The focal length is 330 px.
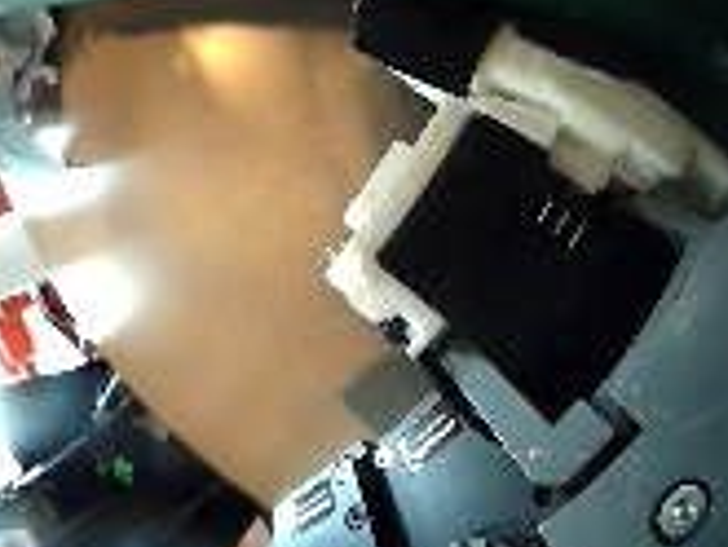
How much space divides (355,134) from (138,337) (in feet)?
0.516

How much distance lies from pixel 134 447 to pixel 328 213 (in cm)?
36.9

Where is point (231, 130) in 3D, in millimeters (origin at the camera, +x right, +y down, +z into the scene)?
(-33, -38, 77)

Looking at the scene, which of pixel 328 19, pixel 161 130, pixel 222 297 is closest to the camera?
pixel 328 19

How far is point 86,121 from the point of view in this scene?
96 mm

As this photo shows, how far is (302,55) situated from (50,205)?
0.634 feet

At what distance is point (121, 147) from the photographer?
0.311 feet

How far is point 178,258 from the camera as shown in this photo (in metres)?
0.108

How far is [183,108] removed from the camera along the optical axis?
78mm

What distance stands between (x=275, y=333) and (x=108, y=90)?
10.9cm

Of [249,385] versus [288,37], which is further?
[249,385]

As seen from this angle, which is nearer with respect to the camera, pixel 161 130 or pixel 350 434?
pixel 161 130

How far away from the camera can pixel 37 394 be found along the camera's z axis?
289mm

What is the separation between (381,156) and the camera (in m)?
0.068

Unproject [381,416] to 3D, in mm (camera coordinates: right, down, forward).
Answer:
(7, 44, 103)

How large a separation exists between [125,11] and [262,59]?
0.063 meters

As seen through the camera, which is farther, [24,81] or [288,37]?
[24,81]

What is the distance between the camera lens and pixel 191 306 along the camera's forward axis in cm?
11.7

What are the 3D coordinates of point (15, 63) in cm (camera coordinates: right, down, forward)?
(-15.9, -9.7, 7.8)

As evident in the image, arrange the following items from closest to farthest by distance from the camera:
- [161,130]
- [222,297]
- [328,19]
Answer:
[328,19] → [161,130] → [222,297]

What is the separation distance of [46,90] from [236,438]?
0.205 metres

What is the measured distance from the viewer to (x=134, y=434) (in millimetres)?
289

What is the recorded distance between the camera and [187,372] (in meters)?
0.141
